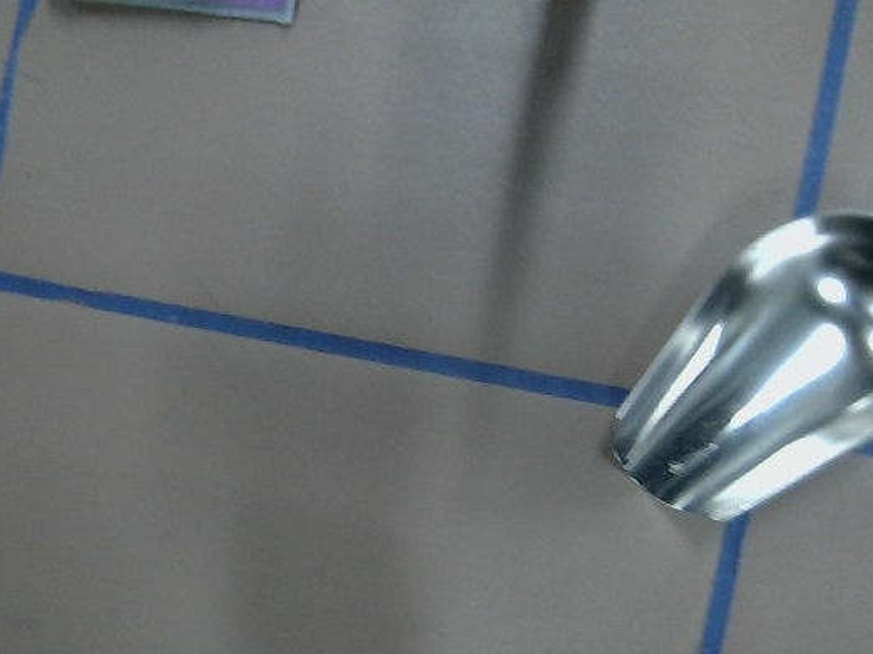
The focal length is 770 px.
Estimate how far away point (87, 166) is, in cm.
40.0
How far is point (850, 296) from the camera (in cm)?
33.4
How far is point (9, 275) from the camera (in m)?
0.403
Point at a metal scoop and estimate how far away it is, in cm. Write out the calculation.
Location: (756, 393)
Opposite edges: (719, 279), (822, 467)
Size in pixels = √((822 − 719)² + (467 − 279)²) = 214 px
Actual size ≈ 9.5 cm
Depth = focal length × actual size ÷ size in pixels = 770 × 9.5 ÷ 214 = 34.2 cm
